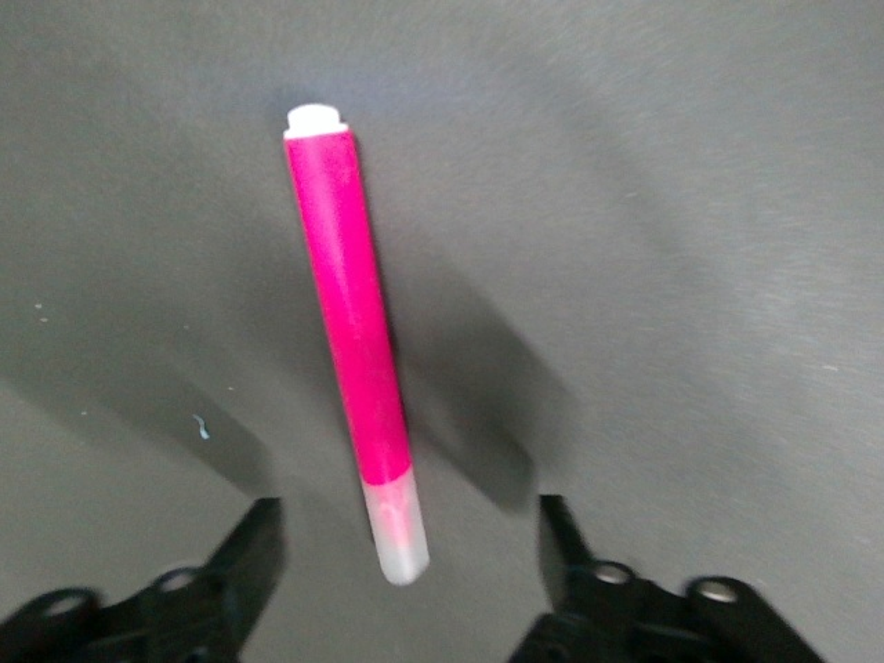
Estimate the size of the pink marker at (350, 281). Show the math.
Real span ≈ 13.7 cm
Opposite edges: (311, 105), (415, 576)
Span in pixels = sqrt((415 - 311)^2 + (576 - 105)^2) = 482 px
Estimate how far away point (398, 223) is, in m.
0.136
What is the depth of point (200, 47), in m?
0.125
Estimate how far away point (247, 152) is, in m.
0.133
